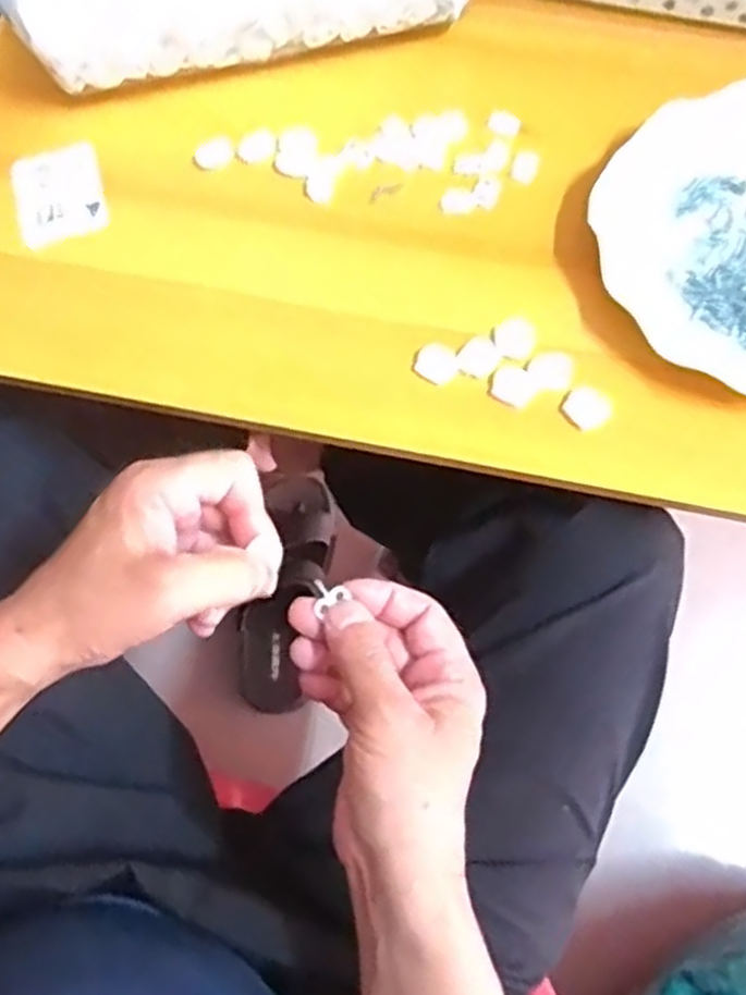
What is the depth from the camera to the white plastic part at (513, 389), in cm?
44.1
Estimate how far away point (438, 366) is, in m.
0.45
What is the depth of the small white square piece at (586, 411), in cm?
43.3
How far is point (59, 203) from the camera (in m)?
0.48
